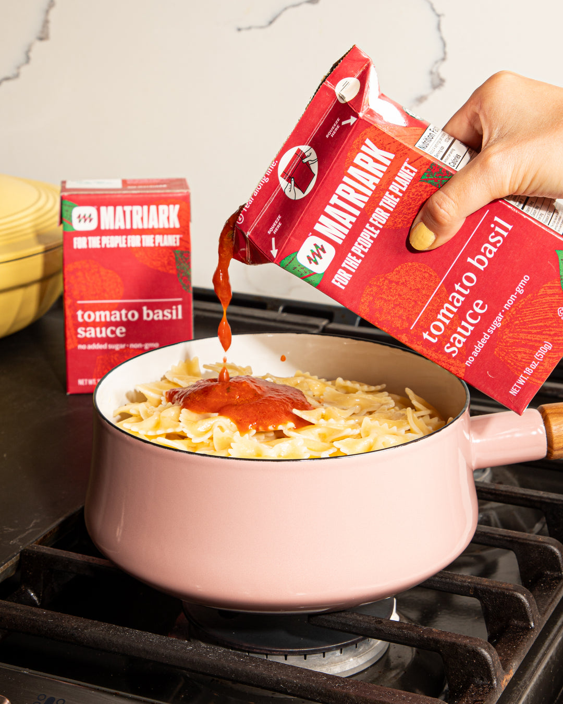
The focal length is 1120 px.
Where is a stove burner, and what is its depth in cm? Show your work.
Pixel: (291, 637)
Endpoints: (190, 627), (386, 647)
Size in the image = √((386 - 190)² + (647 - 627)²) = 197 px
Real size ≈ 10.2 cm
Distance = focal length · real size / size in the image = 1120 · 10.2 / 197 = 58.0 cm
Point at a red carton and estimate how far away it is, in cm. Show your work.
Pixel: (124, 271)
Endpoints: (90, 392), (138, 181)
Size in the image = √((138 - 90)² + (392 - 181)²) = 216 px
Real size ≈ 16.1 cm
Distance = focal length · real size / size in the image = 1120 · 16.1 / 216 = 83.5 cm
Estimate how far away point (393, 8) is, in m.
0.943
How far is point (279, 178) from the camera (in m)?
0.562
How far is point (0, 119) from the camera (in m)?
1.133
